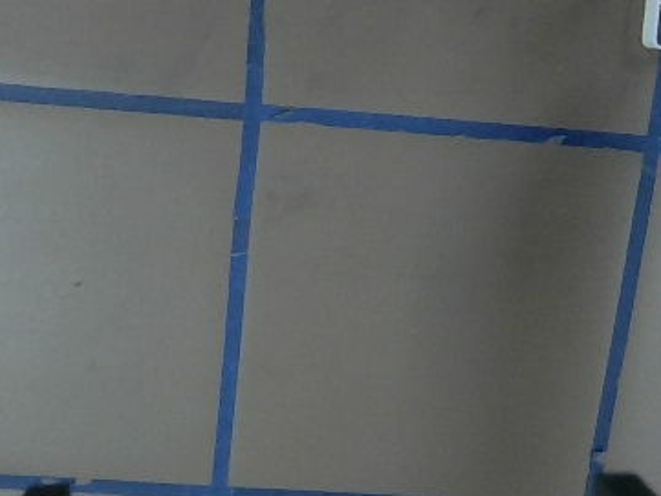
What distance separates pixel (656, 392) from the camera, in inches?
22.1 in
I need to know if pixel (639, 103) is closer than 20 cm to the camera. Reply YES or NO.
NO
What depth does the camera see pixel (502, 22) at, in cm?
48.7 cm
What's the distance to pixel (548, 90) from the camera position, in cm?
50.1 cm
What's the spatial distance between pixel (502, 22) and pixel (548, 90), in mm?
49 mm
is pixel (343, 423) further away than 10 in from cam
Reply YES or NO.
YES
